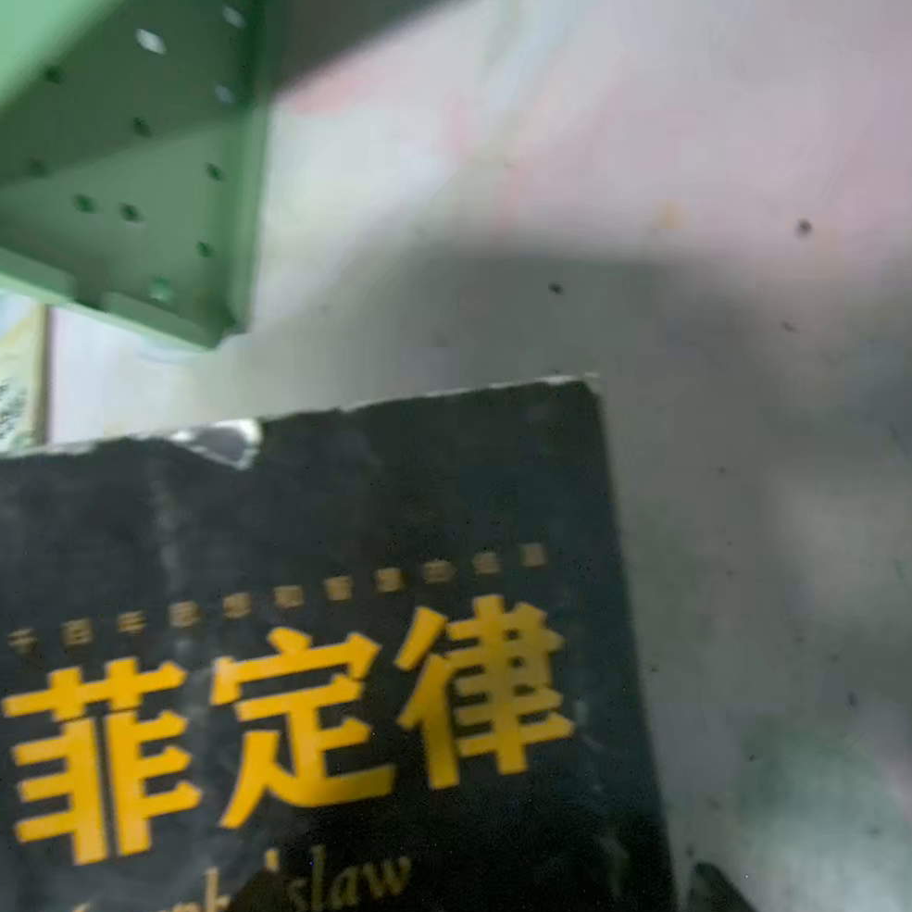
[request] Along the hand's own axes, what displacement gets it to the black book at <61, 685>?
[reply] 5.4cm left; 3.4cm up; 0.5cm forward
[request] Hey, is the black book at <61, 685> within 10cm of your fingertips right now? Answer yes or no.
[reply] yes
